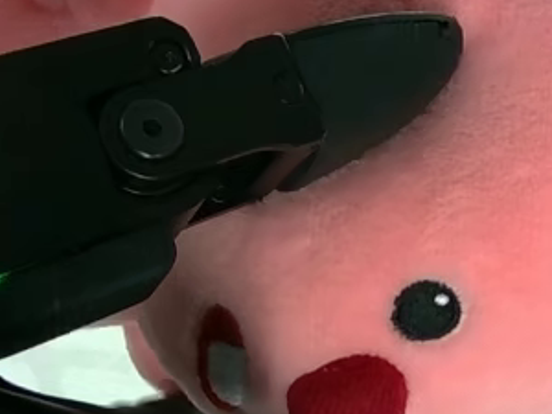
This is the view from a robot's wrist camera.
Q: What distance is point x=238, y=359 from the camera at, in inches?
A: roughly 4.5 inches
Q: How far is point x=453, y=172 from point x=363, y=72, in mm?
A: roughly 25 millimeters
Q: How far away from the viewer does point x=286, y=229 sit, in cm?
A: roughly 11.0 centimeters
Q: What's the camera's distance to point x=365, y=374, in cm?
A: roughly 10.6 centimeters
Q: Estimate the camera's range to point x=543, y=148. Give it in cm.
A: roughly 10.5 centimeters
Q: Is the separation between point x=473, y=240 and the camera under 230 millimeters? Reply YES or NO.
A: YES
